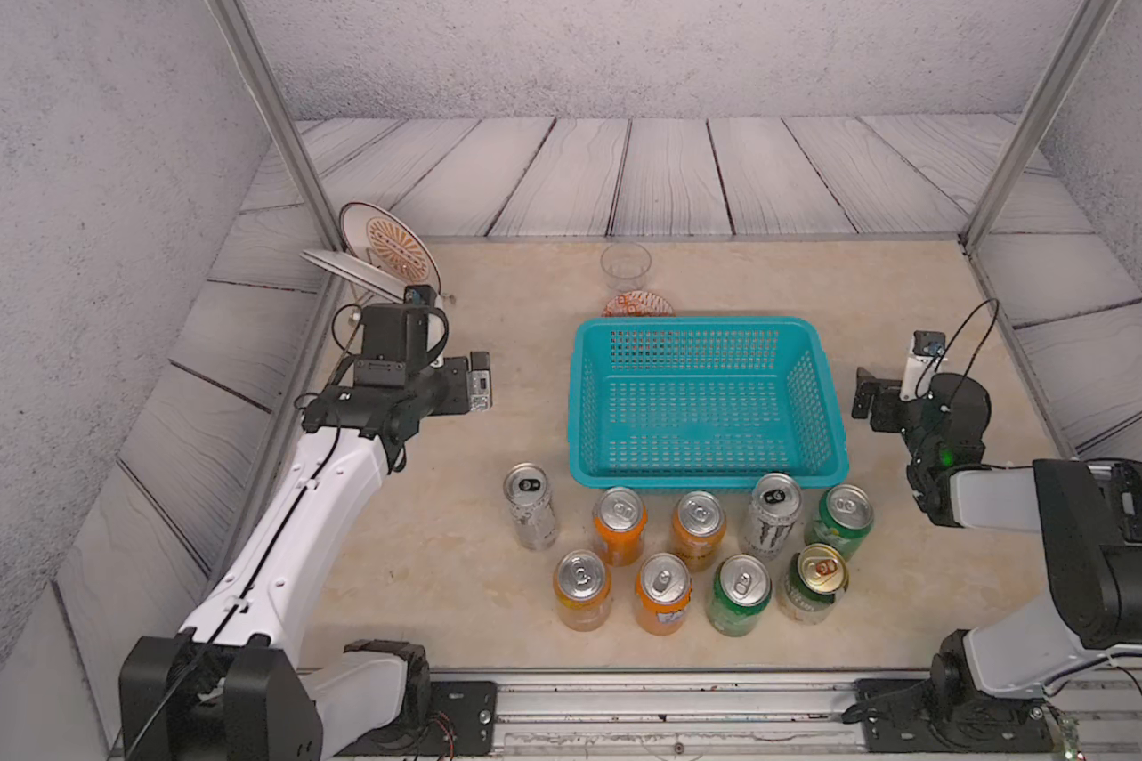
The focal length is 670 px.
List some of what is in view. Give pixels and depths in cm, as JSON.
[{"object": "silver drink can", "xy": [530, 493], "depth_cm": 78.0}, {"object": "teal plastic basket", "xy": [670, 404], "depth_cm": 102.0}, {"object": "brown gold drink can", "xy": [816, 576], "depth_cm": 74.5}, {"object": "white monster energy can", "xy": [772, 518], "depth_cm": 75.9}, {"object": "clear plastic cup", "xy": [625, 266], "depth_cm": 115.9}, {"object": "red patterned bowl", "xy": [627, 303], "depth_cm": 108.8}]
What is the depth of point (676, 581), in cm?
74.2
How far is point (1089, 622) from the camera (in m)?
0.460
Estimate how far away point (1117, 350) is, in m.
0.928
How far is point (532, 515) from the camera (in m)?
0.779
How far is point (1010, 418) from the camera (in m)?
1.016
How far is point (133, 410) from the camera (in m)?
0.753
